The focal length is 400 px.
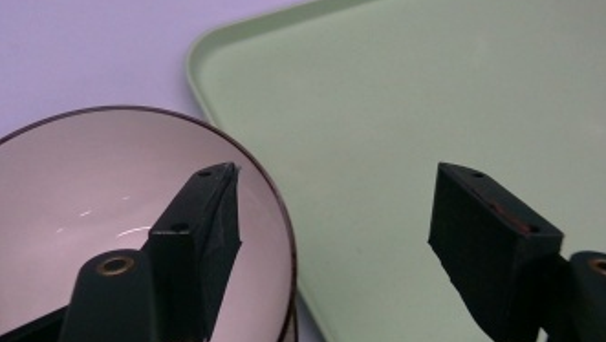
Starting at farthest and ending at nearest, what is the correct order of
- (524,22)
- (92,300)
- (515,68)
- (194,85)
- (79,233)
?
(524,22) → (515,68) → (194,85) → (79,233) → (92,300)

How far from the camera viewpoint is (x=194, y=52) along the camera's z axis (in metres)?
0.238

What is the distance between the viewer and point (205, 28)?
25.9cm

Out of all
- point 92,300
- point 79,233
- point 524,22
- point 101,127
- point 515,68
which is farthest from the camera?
point 524,22

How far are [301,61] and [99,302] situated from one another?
21.9 cm

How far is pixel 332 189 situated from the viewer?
22.0 centimetres

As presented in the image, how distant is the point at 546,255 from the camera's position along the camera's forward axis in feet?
0.235

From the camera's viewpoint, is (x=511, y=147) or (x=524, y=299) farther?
(x=511, y=147)

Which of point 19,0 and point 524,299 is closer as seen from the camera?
point 524,299

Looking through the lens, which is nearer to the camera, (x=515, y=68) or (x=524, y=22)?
(x=515, y=68)

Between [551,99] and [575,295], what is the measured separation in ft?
0.830

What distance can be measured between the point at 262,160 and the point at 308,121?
3.8 cm

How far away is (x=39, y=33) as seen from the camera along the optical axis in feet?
0.780

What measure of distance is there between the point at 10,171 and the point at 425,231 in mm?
190

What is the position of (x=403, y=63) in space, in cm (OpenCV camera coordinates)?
(6.8, -7.3, 26.9)

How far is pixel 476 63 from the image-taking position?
27.9cm

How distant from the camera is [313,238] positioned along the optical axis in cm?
20.7

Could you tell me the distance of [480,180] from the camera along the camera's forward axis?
0.091m

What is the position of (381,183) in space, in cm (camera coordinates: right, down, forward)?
(4.5, 0.7, 22.5)

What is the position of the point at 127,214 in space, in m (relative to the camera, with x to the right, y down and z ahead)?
(-0.081, 0.020, 0.181)

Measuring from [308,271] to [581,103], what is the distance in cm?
22.6

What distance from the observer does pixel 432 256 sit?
21.0cm
